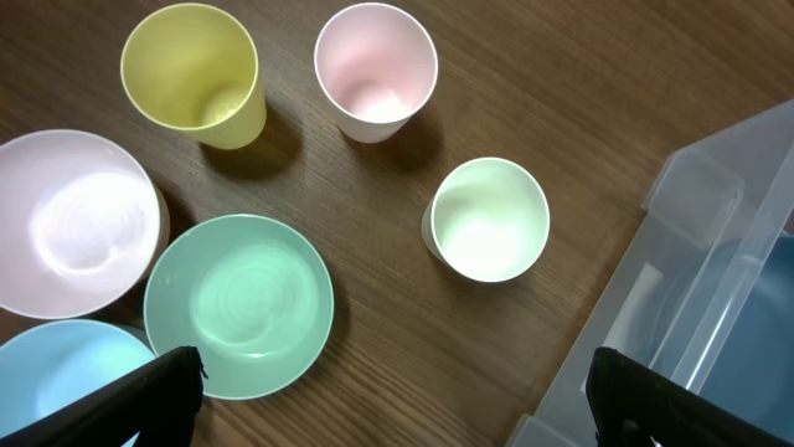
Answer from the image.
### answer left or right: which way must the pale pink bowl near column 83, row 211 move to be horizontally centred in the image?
right

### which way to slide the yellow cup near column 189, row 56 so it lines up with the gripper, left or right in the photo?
right

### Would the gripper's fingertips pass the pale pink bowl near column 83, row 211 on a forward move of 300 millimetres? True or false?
true

